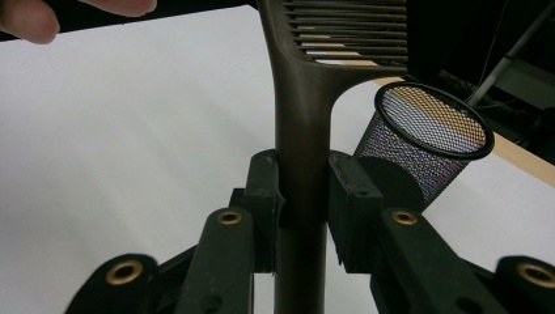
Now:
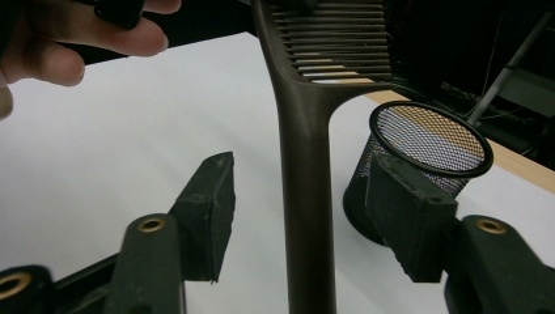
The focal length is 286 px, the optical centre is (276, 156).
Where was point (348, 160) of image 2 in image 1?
[348, 140]
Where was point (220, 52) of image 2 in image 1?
[220, 26]
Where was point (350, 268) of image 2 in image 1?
hidden
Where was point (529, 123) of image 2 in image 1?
[522, 115]
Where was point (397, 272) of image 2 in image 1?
hidden
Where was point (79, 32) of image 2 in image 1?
out of view
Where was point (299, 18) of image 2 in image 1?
moved
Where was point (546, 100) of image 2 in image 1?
[541, 92]
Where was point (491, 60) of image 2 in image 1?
[491, 49]
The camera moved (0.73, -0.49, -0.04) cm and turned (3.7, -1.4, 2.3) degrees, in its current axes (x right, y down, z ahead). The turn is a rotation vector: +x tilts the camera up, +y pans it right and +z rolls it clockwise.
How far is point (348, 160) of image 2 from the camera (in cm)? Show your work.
Match in image 1: (348, 140)
Lens distortion: small
With the camera's turn undone = (348, 140) rotated by (-3.7, 1.4, -2.3) degrees = (355, 155)
Disparity in x = 355 − 348 = 7 px, too small to triangulate
Depth by eye ≈ 32.9 cm
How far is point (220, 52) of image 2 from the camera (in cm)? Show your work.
Match in image 1: (220, 26)
Lens distortion: small
With the camera's turn undone = (220, 26) rotated by (-3.7, 1.4, -2.3) degrees = (224, 50)
Disparity in x = 224 − 220 = 4 px, too small to triangulate
Depth by eye ≈ 49.5 cm
